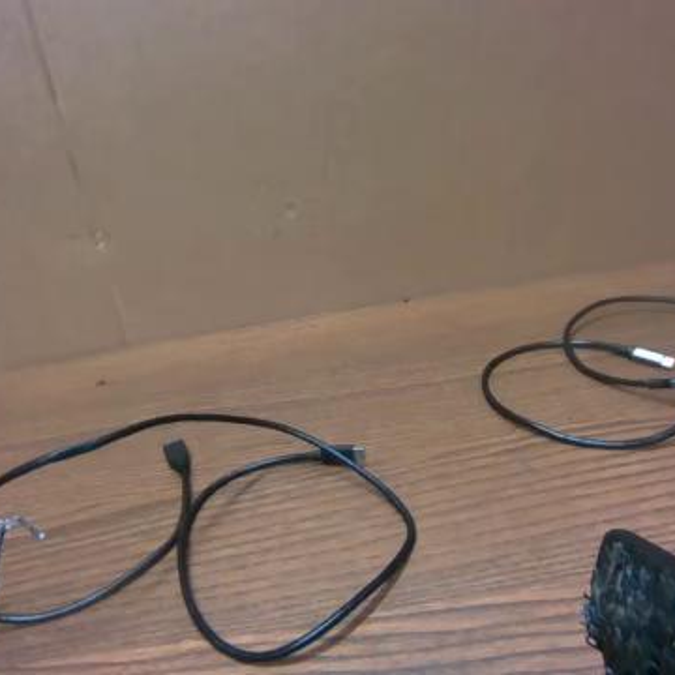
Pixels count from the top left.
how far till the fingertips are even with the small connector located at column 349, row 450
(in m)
0.269 metres.
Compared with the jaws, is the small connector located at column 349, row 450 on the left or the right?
Right.
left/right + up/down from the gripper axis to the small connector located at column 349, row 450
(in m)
0.032 metres to the right / 0.170 metres down.
